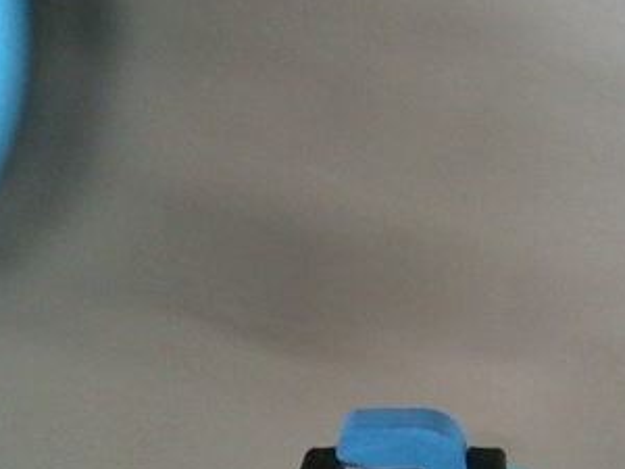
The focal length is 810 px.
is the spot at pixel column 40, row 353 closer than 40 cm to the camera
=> Yes.
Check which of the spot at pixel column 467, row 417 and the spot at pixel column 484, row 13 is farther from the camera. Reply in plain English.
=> Comparing the spot at pixel column 467, row 417 with the spot at pixel column 484, row 13, the object at greater depth is the spot at pixel column 467, row 417.
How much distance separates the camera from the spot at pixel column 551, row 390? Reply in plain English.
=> From the look of it, the spot at pixel column 551, row 390 is 24.8 cm from the camera.
